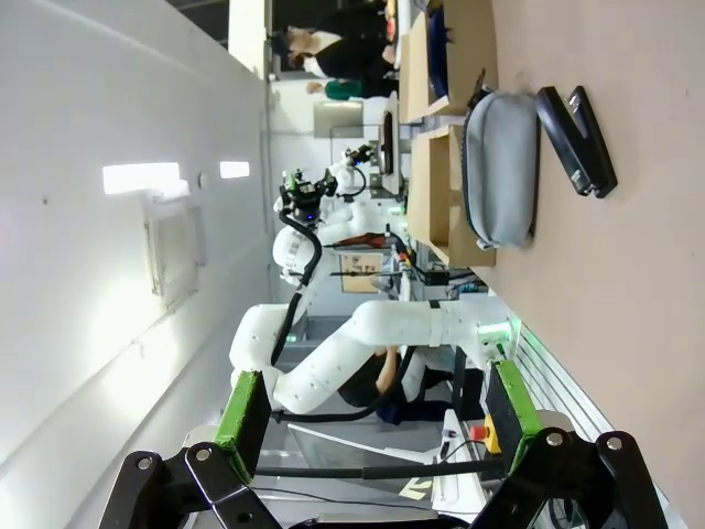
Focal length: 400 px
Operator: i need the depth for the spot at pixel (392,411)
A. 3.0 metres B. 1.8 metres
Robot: A. 3.0 metres
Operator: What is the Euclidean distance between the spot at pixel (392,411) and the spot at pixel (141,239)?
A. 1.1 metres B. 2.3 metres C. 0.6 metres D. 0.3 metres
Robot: B. 2.3 metres
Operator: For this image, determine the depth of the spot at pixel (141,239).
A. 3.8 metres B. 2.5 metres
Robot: B. 2.5 metres
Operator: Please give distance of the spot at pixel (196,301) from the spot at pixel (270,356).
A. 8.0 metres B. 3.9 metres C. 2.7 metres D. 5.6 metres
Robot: C. 2.7 metres
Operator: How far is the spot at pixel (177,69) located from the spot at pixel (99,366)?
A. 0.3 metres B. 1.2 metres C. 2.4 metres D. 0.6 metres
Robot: C. 2.4 metres
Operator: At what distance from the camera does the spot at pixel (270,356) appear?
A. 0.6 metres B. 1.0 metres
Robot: B. 1.0 metres
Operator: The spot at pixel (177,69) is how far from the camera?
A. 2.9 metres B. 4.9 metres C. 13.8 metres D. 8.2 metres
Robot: A. 2.9 metres
